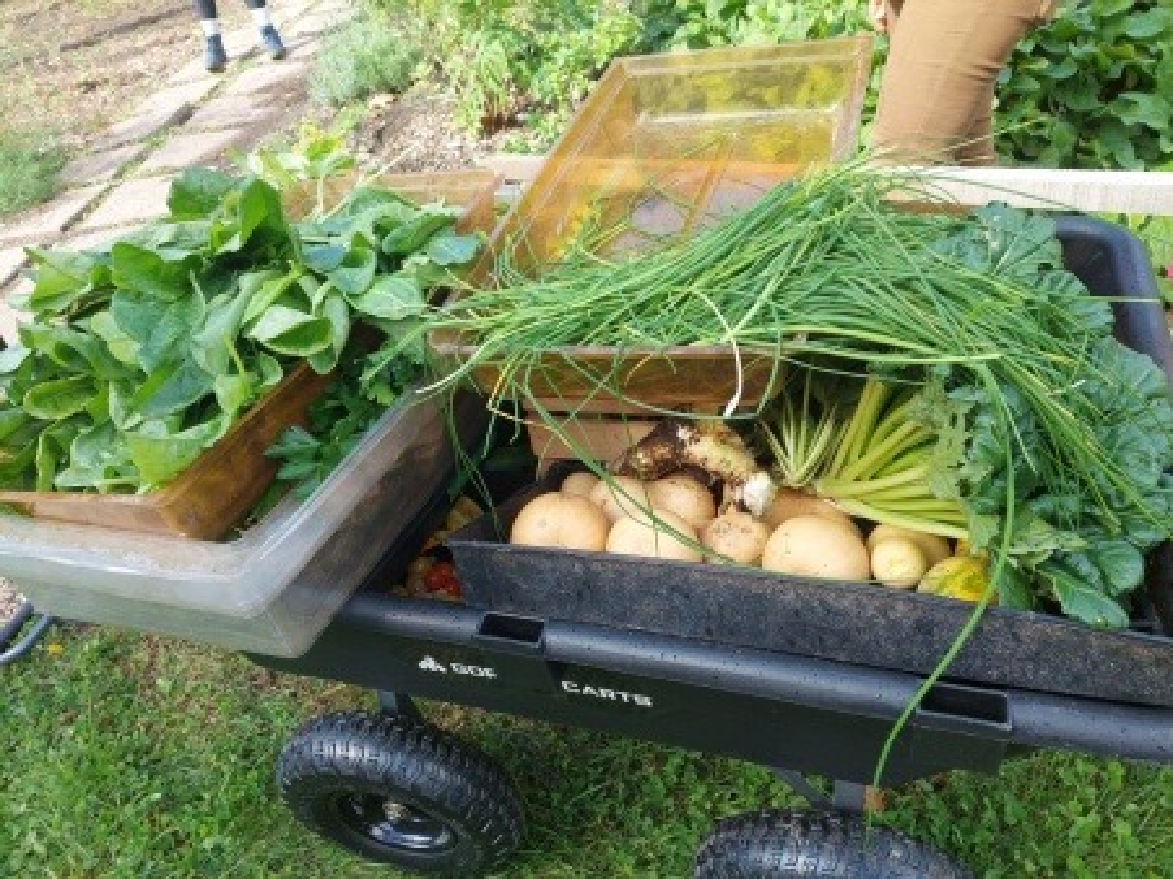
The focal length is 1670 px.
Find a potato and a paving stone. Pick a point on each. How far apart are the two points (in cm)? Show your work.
Potato: pixel (817, 550), depth ~ 171.9 cm
Paving stone: pixel (191, 149), depth ~ 444.2 cm
Difference across the image ~ 156.1 cm
Depth difference = 444.2 - 171.9 = 272.3 cm
Straight-line distance = sqrt(difference across the image**2 + depth difference**2) = sqrt(156.1**2 + 272.3**2) = 313.9 cm
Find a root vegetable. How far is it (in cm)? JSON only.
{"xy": [703, 456], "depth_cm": 183.3}
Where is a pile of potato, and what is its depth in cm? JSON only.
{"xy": [739, 534], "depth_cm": 177.4}
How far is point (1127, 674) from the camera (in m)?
1.531
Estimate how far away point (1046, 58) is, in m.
3.283
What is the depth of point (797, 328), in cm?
163.2
